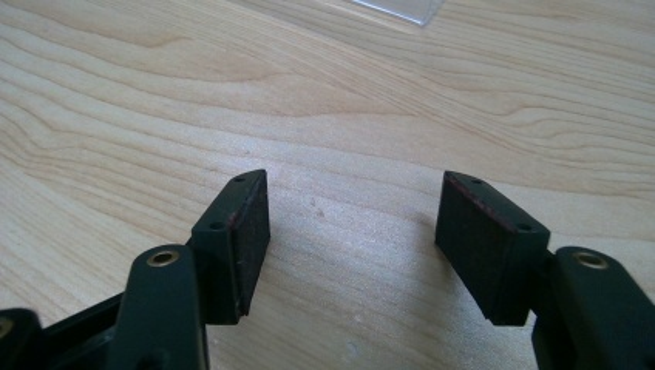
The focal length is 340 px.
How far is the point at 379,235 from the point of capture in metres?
0.113

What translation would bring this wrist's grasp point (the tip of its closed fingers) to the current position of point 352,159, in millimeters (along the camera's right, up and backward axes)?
(1, 16, -14)

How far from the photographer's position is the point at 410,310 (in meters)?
0.102

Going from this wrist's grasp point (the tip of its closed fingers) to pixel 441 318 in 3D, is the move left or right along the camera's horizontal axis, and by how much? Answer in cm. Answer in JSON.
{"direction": "right", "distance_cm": 2.5}

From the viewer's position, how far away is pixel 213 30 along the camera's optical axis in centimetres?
16.1

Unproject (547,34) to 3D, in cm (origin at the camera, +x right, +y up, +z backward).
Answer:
(10.6, 7.2, -16.0)

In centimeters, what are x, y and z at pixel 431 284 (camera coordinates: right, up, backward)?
(3.3, -3.1, -10.5)

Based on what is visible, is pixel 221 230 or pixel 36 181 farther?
pixel 36 181

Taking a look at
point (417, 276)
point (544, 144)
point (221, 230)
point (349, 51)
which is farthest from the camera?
point (349, 51)

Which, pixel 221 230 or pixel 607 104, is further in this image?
pixel 607 104

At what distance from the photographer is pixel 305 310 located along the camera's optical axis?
0.102 meters

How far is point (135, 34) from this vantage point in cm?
15.9

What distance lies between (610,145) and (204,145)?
15.8cm

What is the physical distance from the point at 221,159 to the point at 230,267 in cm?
6.8

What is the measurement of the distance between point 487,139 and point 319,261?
0.081 meters

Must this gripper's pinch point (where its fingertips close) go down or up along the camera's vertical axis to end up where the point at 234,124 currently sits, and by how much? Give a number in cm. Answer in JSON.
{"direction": "up", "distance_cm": 3.1}

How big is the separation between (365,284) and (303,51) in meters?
0.107

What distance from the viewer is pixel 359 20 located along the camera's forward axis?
16.4 cm

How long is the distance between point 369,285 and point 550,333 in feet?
0.167

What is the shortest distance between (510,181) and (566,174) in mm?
22

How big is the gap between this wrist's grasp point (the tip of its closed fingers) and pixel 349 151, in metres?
0.025

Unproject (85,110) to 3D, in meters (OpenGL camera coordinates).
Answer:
(-0.099, 0.031, -0.137)

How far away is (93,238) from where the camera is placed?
0.112 m

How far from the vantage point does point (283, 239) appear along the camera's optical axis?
0.367 ft

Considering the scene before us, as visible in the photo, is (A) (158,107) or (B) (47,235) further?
(A) (158,107)

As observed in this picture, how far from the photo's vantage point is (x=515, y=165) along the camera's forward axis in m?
0.126

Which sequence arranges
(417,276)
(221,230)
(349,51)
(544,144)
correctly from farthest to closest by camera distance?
(349,51) > (544,144) > (417,276) > (221,230)
